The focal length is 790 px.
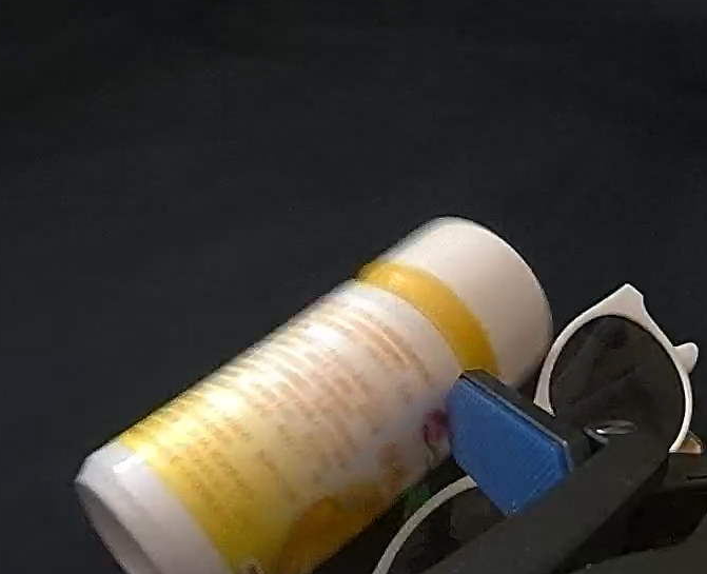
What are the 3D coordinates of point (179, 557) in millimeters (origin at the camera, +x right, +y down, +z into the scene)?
(-29, 48, 131)

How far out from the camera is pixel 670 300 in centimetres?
24.3

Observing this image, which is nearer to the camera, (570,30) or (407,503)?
(407,503)

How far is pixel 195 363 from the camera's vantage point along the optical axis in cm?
19.6

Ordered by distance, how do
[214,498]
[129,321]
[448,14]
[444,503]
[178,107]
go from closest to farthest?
[214,498]
[444,503]
[129,321]
[178,107]
[448,14]

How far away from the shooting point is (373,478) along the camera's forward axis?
0.502ft

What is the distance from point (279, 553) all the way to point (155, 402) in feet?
0.203

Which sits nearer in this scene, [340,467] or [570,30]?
[340,467]

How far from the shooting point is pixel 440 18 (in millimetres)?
284

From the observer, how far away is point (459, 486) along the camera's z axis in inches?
6.56

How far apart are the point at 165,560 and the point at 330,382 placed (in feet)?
0.153

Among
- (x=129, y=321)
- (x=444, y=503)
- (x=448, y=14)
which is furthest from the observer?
(x=448, y=14)

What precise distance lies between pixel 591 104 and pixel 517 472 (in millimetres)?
201

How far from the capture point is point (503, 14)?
0.288 metres

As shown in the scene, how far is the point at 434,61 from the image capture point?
0.907 ft

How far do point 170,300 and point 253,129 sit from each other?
6.8 centimetres

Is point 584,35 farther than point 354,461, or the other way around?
point 584,35

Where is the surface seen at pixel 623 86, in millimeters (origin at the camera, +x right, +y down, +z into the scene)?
(108, -74, 289)

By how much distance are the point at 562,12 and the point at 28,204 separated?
0.210m

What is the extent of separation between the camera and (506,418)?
12.3 cm

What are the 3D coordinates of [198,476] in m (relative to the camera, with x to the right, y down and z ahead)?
(-0.026, 0.034, 0.136)

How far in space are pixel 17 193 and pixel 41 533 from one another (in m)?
0.099

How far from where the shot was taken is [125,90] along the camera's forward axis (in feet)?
0.778
